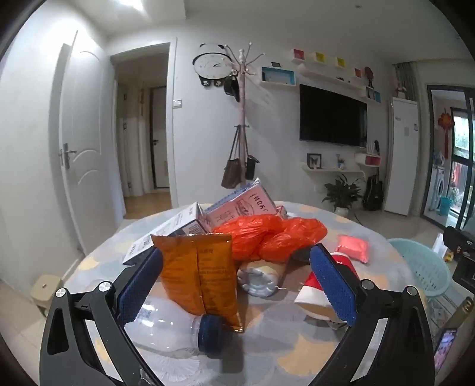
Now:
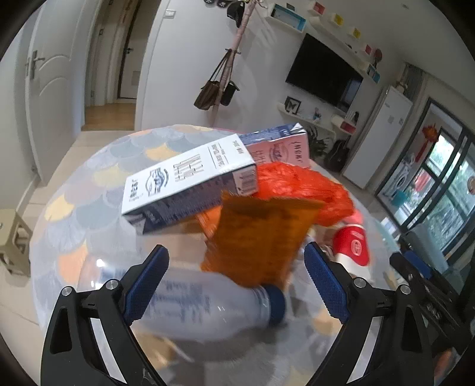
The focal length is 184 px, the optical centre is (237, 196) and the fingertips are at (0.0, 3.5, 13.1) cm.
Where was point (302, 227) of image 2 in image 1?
[218, 258]
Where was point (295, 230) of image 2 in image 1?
[213, 261]
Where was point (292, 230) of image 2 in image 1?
[210, 261]
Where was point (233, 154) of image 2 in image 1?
[186, 216]
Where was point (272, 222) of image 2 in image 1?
[192, 255]
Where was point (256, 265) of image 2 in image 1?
[193, 293]
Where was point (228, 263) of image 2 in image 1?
[172, 290]
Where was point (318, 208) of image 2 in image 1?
[227, 240]
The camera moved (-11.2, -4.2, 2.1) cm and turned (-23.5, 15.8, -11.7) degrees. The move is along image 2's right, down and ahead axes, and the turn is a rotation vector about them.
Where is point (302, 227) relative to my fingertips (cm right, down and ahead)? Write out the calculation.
In image 1: (218, 258)
Lens distortion: small
With the camera's turn undone = (218, 258) rotated by (23.5, -15.8, 11.7) degrees = (161, 171)
Shift in x = 161 − 302 = -141 px
Pixels from centre = 161 − 237 = -76 px
Depth = (focal length × move right − pixels from centre × move ahead) / shift = (184 × (-11.2) − (-76) × 2.1) / (-141) = (-2060.8 − (-159.6)) / (-141) = -1901.2 / (-141) = 13.5 cm
Right of the camera ≈ 5.0 cm
Down from the camera ≈ 2.4 cm
Offset = (right, down, depth) − fingertips = (5.0, 2.4, 13.5) − (0.0, 3.5, 13.1) = (5.0, -1.1, 0.4) cm
If I closed now, would that point be between the fingertips? no
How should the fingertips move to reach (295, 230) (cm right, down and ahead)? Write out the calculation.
In image 1: (213, 261)
Lens distortion: small
With the camera's turn undone = (213, 261) rotated by (23.5, -15.8, 11.7) degrees = (155, 173)
Shift in x = 155 − 295 = -140 px
Pixels from centre = 155 − 237 = -82 px
Depth = (focal length × move right − pixels from centre × move ahead) / shift = (184 × (-11.2) − (-82) × 2.1) / (-140) = (-2060.8 − (-172.2)) / (-140) = -1888.6 / (-140) = 13.5 cm
Right of the camera ≈ 4.4 cm
Down from the camera ≈ 2.6 cm
Offset = (right, down, depth) − fingertips = (4.4, 2.6, 13.5) − (0.0, 3.5, 13.1) = (4.4, -0.9, 0.4) cm
If I closed now, would that point be between the fingertips? maybe
